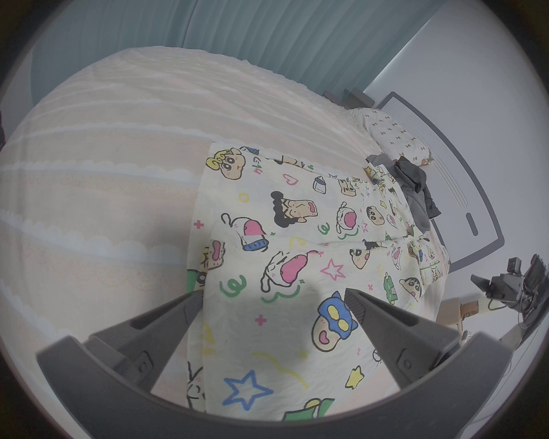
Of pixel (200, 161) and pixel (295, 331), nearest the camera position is pixel (295, 331).
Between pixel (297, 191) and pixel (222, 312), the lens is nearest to pixel (222, 312).
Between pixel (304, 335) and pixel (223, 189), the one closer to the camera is pixel (304, 335).
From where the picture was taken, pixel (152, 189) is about 10.9 cm away.
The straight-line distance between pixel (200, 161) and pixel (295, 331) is 18.2 cm.
